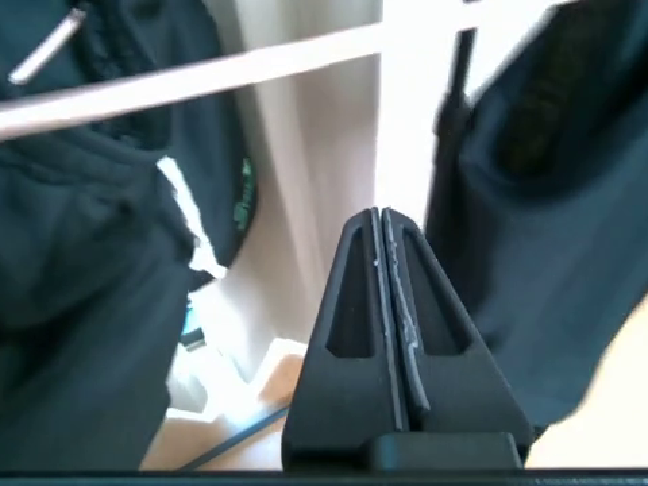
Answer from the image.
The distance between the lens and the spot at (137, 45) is eleven inches.
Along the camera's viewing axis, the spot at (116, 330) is thirteen inches out.
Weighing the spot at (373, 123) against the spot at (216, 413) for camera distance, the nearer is the spot at (373, 123).
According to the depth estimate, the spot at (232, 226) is twenty-three inches from the camera.
